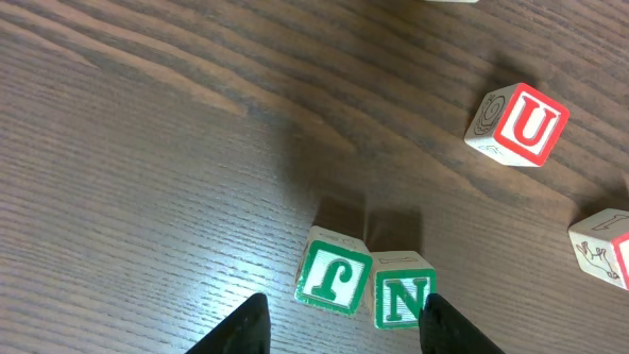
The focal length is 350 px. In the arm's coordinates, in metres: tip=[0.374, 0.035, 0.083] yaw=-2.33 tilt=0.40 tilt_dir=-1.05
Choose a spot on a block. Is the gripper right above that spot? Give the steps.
Block: at (513, 133)
Where the gripper would land: (323, 256)
Offset right in the image ≈ 0.088 m
Offset up in the image ≈ 0.057 m
Image right, in the arm's axes = (cos(yaw), sin(yaw)) = (cos(-2.33), sin(-2.33)) = (-0.688, -0.725)
Image up, in the arm's axes = (-sin(yaw), cos(yaw)) = (0.725, -0.688)
Move = offset right * image right + offset up * image up = 0.088 * (-0.688, -0.725) + 0.057 * (0.725, -0.688) = (-0.019, -0.103) m
New position = tip + move = (0.374, 0.035) + (-0.019, -0.103) = (0.355, -0.068) m
Length of the move = sqrt((-0.019)^2 + (-0.103)^2) = 0.105 m
Lined up (within 0.02 m)? 0.105 >= 0.02, so no
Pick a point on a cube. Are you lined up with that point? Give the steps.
Cube: at (334, 270)
Where the gripper would land: (323, 256)
Offset right in the image ≈ 0.005 m
Offset up in the image ≈ -0.006 m
Image right, in the arm's axes = (cos(yaw), sin(yaw)) = (cos(-2.33), sin(-2.33)) = (-0.688, -0.725)
Image up, in the arm's axes = (-sin(yaw), cos(yaw)) = (0.725, -0.688)
Move = offset right * image right + offset up * image up = 0.005 * (-0.688, -0.725) + (-0.006) * (0.725, -0.688) = (-0.008, 0.001) m
New position = tip + move = (0.374, 0.035) + (-0.008, 0.001) = (0.366, 0.036) m
Length of the move = sqrt((-0.008)^2 + 0.001^2) = 0.008 m
Lined up (within 0.02 m)? 0.008 < 0.02, so yes
